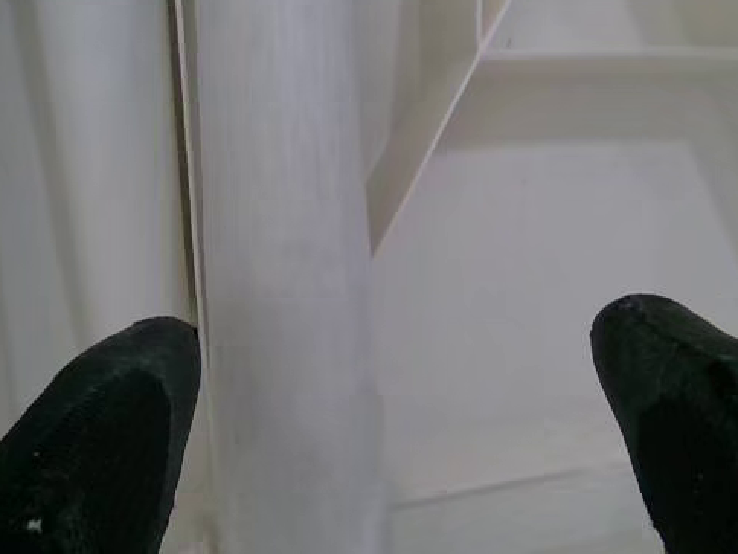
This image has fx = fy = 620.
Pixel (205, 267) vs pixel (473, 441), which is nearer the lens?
pixel (205, 267)
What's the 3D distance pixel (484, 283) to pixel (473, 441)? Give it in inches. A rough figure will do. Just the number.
2
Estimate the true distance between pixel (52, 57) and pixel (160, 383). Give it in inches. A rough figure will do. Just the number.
3
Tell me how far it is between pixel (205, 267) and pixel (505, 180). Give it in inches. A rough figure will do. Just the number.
4
